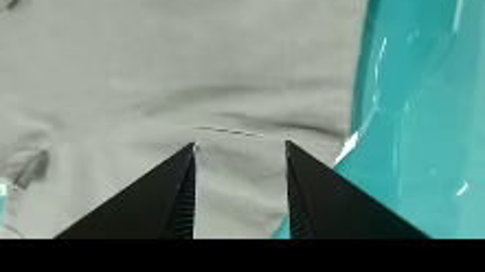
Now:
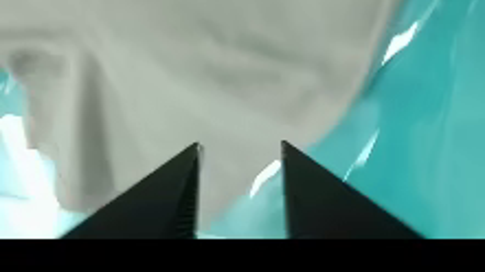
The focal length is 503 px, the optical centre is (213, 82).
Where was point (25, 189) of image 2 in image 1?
out of view
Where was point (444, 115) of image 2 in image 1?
hidden
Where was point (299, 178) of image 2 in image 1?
on the gripper
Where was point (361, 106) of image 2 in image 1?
hidden
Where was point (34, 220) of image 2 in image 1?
out of view
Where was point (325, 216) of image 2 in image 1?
on the gripper
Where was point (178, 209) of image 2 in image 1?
on the gripper
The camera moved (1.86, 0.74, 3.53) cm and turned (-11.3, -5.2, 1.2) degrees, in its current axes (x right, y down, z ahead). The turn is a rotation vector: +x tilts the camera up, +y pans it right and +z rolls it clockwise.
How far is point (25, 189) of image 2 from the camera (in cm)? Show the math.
Match in image 1: out of view, so can't triangulate
Depth ≈ 43.2 cm
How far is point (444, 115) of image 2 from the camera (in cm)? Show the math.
Match in image 1: hidden, so can't triangulate
Depth ≈ 26.8 cm
